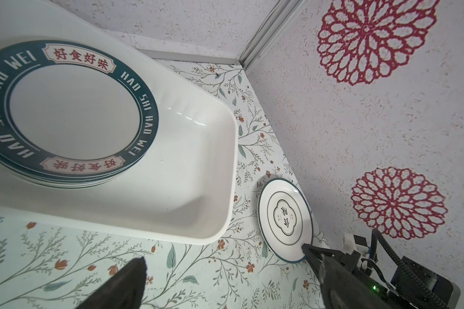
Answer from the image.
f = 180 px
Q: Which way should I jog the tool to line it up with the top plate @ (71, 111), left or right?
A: left
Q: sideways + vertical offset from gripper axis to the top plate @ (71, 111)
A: 8.1 in to the left; 1.5 in up.
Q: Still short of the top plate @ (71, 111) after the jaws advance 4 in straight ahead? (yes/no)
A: Yes.
